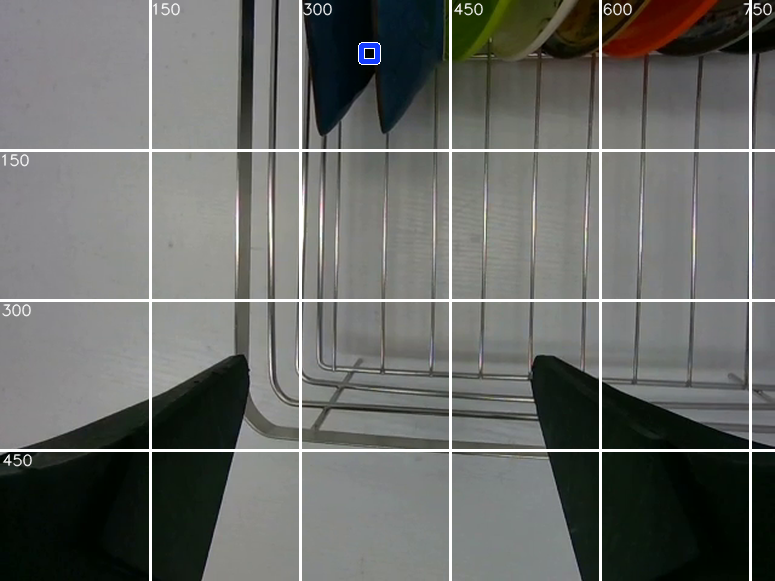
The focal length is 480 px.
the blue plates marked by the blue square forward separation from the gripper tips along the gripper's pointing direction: 0.152 meters
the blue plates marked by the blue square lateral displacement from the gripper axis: left by 0.008 meters
